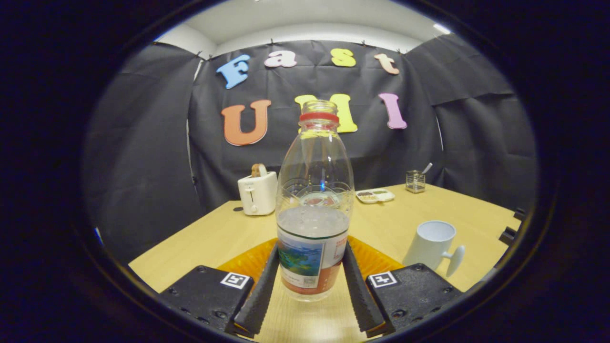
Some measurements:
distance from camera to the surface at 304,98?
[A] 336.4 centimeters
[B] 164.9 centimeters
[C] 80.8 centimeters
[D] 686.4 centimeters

C

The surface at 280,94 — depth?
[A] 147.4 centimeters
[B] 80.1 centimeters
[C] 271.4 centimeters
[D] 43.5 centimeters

B

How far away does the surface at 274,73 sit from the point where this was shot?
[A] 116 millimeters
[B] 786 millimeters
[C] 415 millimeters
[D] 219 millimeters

B

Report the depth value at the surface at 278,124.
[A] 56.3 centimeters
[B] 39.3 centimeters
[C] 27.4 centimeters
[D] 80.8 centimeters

D

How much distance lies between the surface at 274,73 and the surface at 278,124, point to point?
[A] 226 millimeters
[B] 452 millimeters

B

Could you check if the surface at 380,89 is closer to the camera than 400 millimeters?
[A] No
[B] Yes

A

